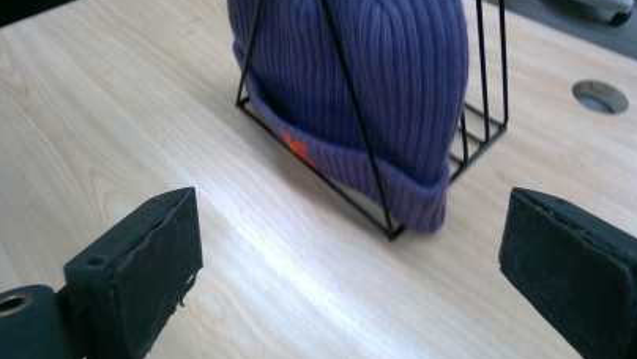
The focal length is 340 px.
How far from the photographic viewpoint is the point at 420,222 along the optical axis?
22.3 centimetres

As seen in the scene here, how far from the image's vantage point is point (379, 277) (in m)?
0.230

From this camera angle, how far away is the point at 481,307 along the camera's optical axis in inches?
8.58

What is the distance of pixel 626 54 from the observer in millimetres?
1273

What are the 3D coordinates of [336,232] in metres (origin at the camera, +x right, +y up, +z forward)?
(0.013, -0.039, 0.250)

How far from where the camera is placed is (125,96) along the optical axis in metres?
0.338

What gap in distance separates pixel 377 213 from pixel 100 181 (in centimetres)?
22.5

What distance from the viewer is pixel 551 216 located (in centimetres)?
7.4

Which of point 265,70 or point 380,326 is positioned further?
point 265,70

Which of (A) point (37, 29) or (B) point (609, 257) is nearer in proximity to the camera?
(B) point (609, 257)

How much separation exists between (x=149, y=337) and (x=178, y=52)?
1.223 feet

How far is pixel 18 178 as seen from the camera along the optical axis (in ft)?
0.925

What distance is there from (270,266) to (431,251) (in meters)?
0.113

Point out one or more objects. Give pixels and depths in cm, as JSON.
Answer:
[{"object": "beanie", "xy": [366, 71], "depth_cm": 17.9}]

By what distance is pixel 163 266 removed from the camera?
72 millimetres

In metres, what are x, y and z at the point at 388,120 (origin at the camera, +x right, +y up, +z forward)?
(0.039, 0.033, 0.190)

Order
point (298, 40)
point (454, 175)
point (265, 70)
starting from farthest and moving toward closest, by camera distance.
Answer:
point (454, 175) > point (265, 70) > point (298, 40)

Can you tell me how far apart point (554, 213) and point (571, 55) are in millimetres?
393
